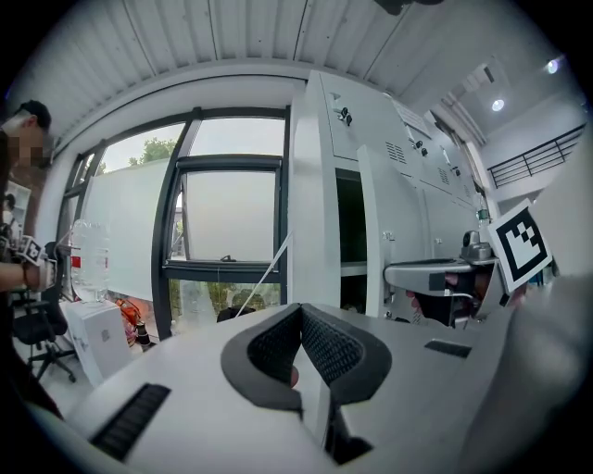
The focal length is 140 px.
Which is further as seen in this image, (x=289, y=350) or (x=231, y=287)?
(x=231, y=287)

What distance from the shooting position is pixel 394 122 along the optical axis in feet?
1.13

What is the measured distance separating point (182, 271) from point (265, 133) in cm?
132.0

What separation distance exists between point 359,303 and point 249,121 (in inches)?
65.08

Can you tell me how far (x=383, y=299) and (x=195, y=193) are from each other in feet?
4.34

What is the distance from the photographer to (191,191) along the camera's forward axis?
0.96m

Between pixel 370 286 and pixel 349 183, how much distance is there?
0.25 meters

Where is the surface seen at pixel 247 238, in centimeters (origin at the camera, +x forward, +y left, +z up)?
(102.9, 37.9, -1.4)

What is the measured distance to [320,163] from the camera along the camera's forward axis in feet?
0.88

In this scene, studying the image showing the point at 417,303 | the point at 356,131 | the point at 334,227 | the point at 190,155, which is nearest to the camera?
the point at 417,303

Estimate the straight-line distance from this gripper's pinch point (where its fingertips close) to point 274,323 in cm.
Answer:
4.1

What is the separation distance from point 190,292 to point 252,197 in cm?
89.3

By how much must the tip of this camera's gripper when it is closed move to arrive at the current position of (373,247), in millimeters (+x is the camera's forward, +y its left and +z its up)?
(69, -97, 38)

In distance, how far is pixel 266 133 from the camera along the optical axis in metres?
1.09

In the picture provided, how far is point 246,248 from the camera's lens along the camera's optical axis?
1029mm

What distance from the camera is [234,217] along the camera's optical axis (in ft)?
3.34

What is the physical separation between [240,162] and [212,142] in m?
0.46

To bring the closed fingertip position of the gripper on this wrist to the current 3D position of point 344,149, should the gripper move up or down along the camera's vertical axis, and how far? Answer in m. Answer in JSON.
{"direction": "up", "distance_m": 0.251}

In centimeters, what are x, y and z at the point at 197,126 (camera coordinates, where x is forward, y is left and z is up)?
(96.9, 96.6, 107.0)

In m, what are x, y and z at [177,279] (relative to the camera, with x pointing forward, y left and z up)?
(0.781, 0.843, -0.299)

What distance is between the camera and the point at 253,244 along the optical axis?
40.63 inches

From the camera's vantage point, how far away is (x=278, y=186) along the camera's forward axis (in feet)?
3.24

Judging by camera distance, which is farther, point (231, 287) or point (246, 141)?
point (246, 141)

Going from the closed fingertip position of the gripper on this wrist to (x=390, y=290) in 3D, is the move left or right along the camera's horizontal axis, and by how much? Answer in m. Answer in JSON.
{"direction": "right", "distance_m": 0.117}

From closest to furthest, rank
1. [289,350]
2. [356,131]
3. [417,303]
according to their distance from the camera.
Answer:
[289,350]
[417,303]
[356,131]

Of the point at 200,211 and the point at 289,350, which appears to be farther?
the point at 200,211

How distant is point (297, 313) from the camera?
9.6cm
